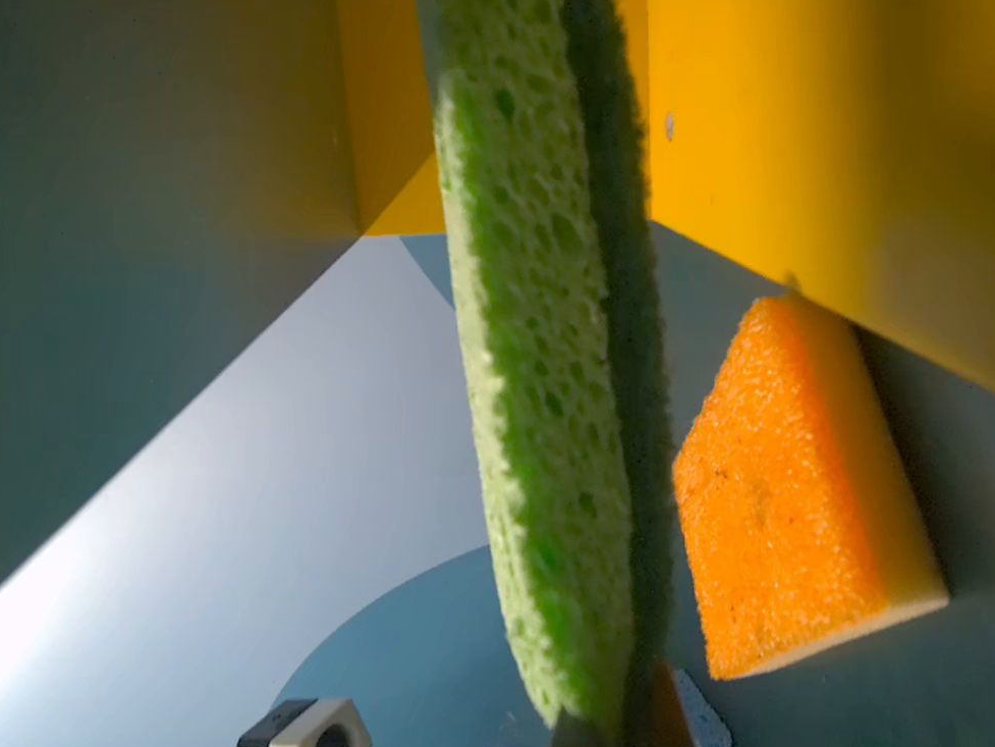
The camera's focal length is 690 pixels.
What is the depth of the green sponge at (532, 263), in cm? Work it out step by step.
True span: about 2.5 cm
Edges: (452, 273), (650, 249)
Span in the image = sqrt((650 - 452)^2 + (273 - 249)^2) = 199 px
Distance from the camera = focal length * true span / span in the image = 690 * 2.5 / 199 = 8.7 cm
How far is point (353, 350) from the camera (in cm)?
61.7
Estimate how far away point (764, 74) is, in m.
0.177
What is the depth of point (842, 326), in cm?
15.9
